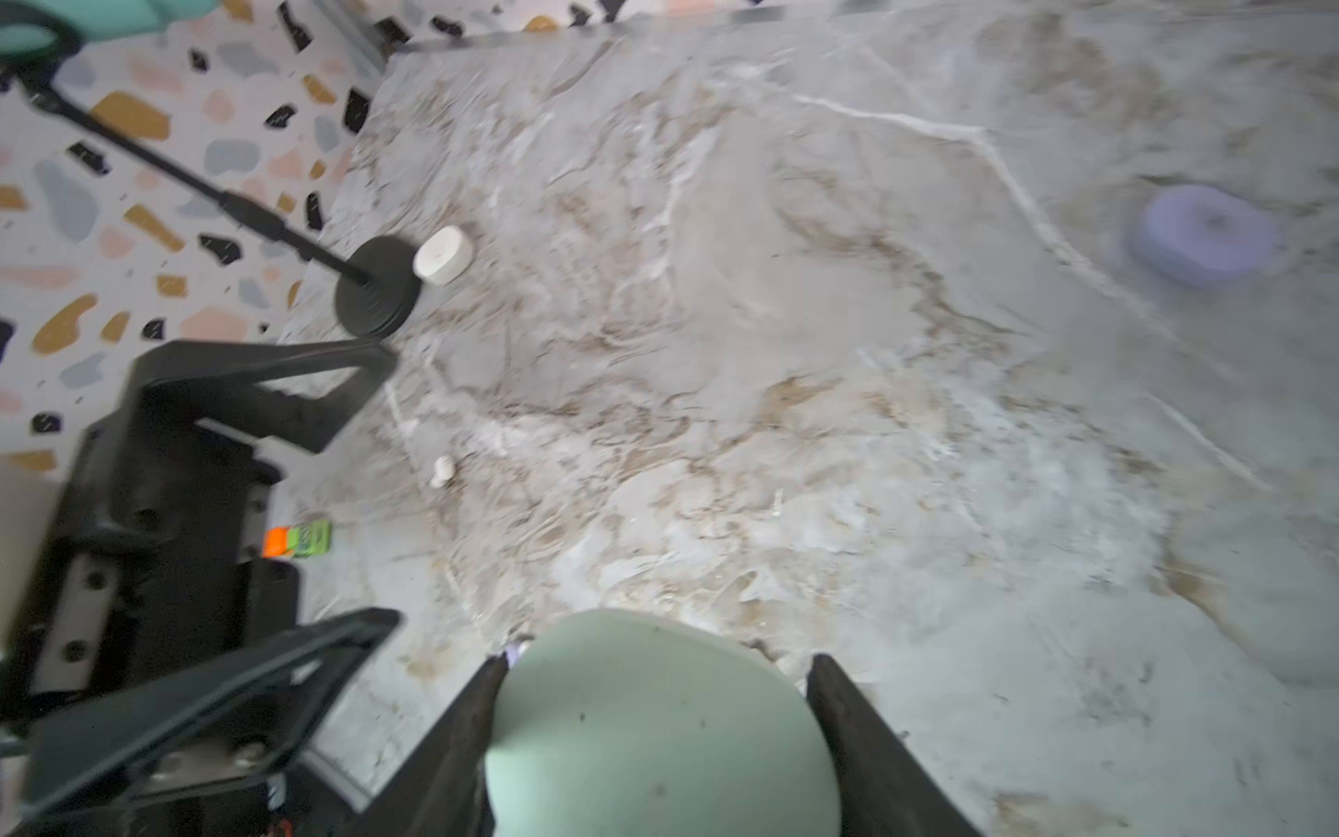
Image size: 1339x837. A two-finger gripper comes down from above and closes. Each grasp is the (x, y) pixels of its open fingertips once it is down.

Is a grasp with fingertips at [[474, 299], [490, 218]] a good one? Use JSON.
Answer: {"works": false, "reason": "misses"}

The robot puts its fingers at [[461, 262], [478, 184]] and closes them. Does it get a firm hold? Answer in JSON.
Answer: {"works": false, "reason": "finger_hits_object"}

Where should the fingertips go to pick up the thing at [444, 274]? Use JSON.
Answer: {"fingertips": [[451, 301], [469, 220]]}

